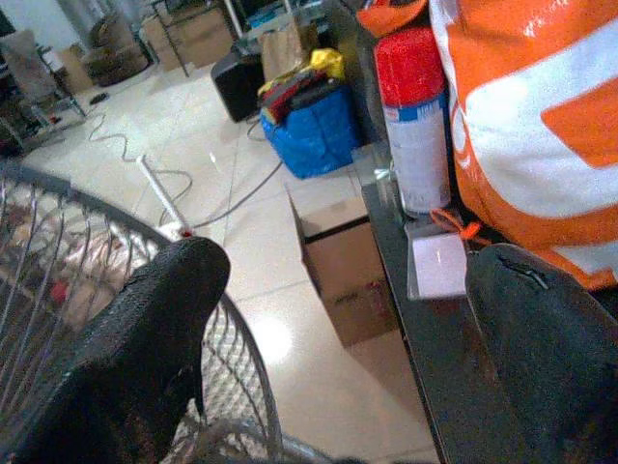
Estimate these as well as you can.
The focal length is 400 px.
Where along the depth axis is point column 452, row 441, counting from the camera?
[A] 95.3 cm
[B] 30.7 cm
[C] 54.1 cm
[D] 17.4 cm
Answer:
[B]
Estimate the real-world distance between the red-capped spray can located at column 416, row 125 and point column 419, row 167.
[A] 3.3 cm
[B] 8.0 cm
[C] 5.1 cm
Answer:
[C]
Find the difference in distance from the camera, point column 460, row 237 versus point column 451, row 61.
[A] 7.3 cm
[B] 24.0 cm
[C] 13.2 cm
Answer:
[C]
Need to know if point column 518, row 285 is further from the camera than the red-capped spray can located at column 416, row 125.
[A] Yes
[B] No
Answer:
[B]
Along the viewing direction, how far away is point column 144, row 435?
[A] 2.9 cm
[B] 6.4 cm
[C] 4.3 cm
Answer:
[B]
